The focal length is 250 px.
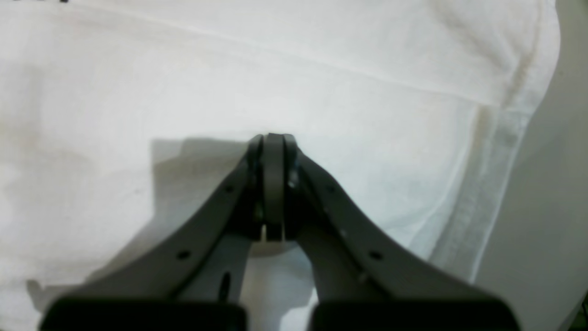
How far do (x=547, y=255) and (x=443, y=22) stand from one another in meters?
0.18

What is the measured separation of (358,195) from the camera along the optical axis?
0.472 feet

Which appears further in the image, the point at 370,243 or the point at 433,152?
the point at 433,152

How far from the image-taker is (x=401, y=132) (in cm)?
14.2

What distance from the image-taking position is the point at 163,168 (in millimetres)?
120

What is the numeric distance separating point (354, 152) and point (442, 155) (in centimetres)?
5.5

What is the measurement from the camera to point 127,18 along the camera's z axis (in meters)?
0.11

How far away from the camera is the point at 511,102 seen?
0.15 meters

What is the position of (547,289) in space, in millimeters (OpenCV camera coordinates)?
(187, 92, 183)

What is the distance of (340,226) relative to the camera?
0.07 meters

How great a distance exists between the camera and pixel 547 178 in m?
0.16

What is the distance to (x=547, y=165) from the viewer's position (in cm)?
16.0

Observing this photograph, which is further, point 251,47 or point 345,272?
point 251,47

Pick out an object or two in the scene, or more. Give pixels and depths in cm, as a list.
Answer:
- hem (500, 151): 15.5 cm

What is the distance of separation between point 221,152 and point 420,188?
116 millimetres

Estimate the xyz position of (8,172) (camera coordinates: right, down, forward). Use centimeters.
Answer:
(-12.1, 0.3, 10.4)

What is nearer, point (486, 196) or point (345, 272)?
point (345, 272)

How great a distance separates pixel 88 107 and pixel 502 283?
0.27 m
